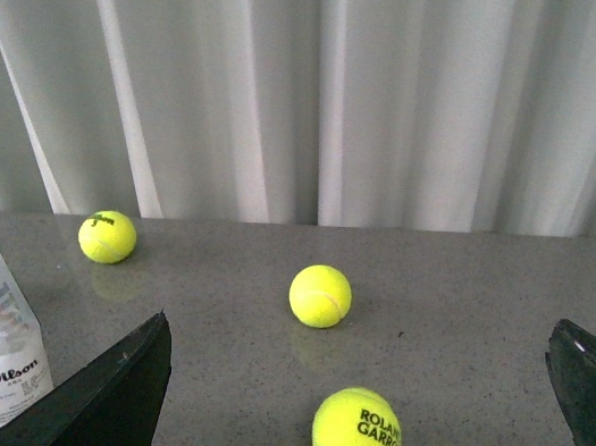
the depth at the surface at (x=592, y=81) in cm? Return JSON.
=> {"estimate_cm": 55.0}
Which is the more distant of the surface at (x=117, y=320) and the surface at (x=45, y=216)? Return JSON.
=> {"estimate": "surface at (x=45, y=216)"}
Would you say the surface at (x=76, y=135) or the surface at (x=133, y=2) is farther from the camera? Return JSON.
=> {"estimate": "surface at (x=76, y=135)"}
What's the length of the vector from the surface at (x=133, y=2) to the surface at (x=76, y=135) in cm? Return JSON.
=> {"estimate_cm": 22.8}
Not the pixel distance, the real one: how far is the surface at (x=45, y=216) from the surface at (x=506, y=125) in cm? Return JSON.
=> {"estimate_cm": 71.4}
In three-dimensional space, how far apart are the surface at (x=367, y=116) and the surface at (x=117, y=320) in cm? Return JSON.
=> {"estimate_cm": 40.1}
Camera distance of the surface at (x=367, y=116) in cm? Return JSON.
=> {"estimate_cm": 60.5}
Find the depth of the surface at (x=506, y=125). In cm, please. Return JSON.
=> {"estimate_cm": 61.3}
